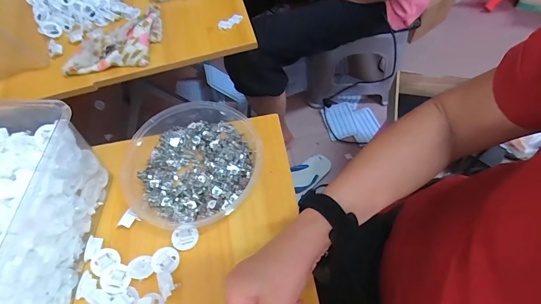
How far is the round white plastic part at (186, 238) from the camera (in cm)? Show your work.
Opposite edges: (170, 238), (198, 238)
True size ≈ 3.6 cm
Size in the image = 198 − 170 = 28 px
Focal length ≈ 310 px
Depth = focal length × true size ÷ size in the image = 310 × 3.6 ÷ 28 = 39.9 cm
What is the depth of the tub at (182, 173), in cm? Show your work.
Opposite edges: (121, 166), (261, 166)
True size ≈ 19.5 cm
Size in the image = 261 − 121 = 140 px
Depth = focal length × true size ÷ size in the image = 310 × 19.5 ÷ 140 = 43.2 cm
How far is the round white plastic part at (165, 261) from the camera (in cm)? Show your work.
Opposite edges: (151, 260), (179, 260)
True size ≈ 3.5 cm
Size in the image = 179 − 151 = 28 px
Depth = focal length × true size ÷ size in the image = 310 × 3.5 ÷ 28 = 38.8 cm
